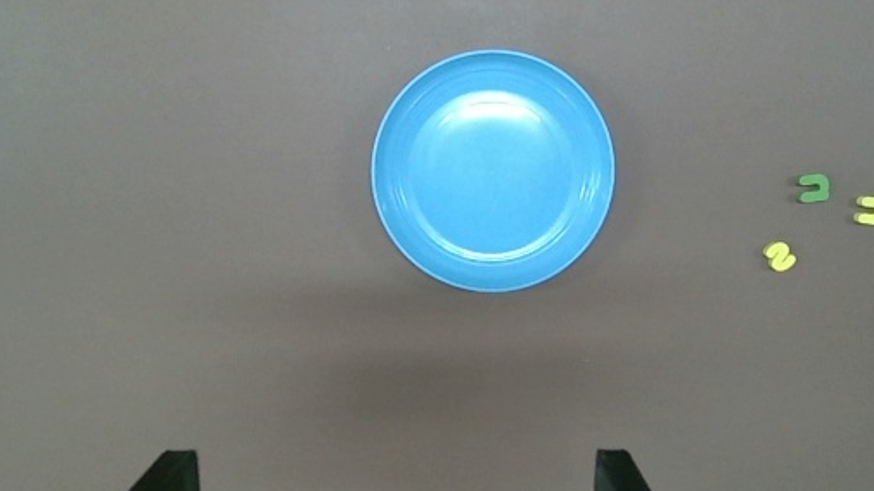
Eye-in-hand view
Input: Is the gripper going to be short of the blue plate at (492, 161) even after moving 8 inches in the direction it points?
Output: Yes.
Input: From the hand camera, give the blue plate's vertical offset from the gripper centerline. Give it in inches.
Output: up 2.7
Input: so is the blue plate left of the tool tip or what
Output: No.
